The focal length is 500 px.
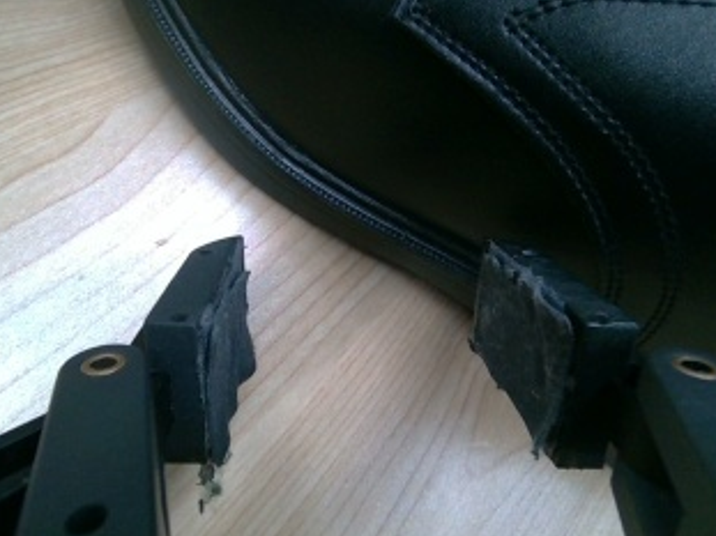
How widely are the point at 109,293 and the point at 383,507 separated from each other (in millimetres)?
81

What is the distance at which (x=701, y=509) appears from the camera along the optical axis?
2.13 inches

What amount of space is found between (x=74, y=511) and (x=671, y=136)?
3.60 inches

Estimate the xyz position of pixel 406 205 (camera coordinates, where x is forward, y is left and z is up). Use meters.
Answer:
(0.110, -0.010, 0.014)

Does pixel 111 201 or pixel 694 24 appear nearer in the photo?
pixel 694 24

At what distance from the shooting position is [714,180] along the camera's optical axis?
80 millimetres

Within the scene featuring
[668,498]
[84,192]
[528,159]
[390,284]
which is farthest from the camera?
[390,284]

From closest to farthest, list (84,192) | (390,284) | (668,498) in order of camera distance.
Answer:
(668,498)
(84,192)
(390,284)

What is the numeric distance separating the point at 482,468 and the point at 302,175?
8.8 centimetres

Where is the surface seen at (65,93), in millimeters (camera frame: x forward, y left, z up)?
(120, 74, 45)

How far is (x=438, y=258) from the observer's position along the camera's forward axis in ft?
0.37

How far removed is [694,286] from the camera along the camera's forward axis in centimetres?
9.1

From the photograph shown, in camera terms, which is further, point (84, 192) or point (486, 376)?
point (486, 376)

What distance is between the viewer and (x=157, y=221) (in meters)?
0.12

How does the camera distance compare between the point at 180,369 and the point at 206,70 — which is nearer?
the point at 180,369

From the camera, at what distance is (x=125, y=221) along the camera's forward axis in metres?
0.12

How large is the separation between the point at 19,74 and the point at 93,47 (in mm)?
20

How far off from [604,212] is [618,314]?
22 millimetres

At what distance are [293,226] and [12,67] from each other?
0.08 m

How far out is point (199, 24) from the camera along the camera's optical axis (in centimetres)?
11.9

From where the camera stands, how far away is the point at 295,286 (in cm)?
12.8

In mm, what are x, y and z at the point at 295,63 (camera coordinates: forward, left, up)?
(113, 14, 47)

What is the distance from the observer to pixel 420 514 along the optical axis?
121 mm
